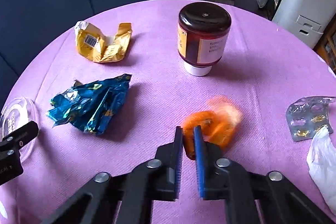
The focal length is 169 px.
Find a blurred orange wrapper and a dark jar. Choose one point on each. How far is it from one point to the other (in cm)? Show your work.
Blurred orange wrapper: at (215, 121), depth ≈ 14.1 cm
Dark jar: at (203, 35), depth ≈ 12.1 cm
Offset in the image plane ≈ 6.8 cm
Depth offset = 14.1 − 12.1 = 2.0 cm
Straight-line distance = √(offset in the image plane² + depth offset²) = √(6.8² + 2.0²) = 7.1 cm
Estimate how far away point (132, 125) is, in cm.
14.4
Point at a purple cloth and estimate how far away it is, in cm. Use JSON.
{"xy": [257, 71], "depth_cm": 18.4}
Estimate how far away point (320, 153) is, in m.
0.127
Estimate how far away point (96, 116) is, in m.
0.119
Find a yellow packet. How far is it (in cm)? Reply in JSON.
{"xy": [100, 44], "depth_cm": 17.2}
